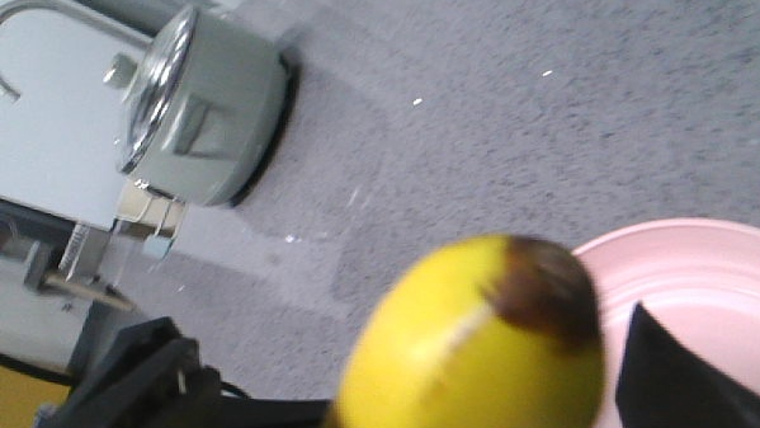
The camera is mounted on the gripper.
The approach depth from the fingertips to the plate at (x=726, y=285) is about 12.2 centimeters.
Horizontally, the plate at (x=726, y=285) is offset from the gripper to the right.
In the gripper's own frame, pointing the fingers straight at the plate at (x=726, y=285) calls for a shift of 12.2 centimeters right and 4.3 centimeters down.
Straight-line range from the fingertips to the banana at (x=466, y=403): 2.5 centimeters.
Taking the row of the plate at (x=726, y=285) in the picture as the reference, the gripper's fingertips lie below it.
